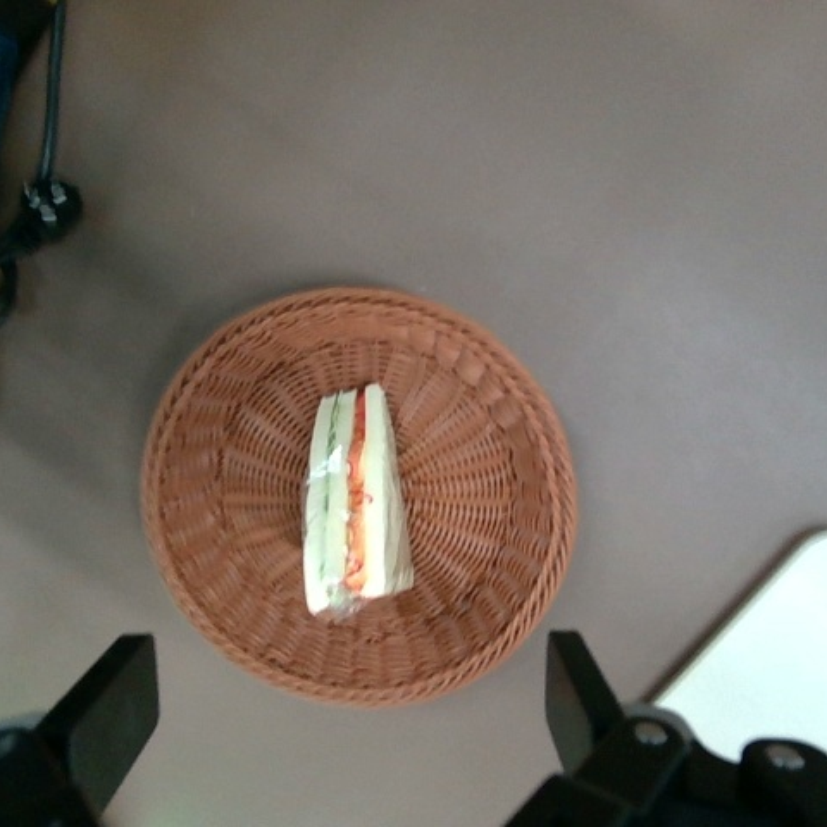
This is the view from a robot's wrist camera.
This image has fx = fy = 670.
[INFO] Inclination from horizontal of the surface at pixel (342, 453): 50°
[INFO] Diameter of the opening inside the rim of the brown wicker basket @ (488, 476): 27.6 centimetres
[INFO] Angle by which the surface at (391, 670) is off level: 51°
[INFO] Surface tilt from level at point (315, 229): 0°
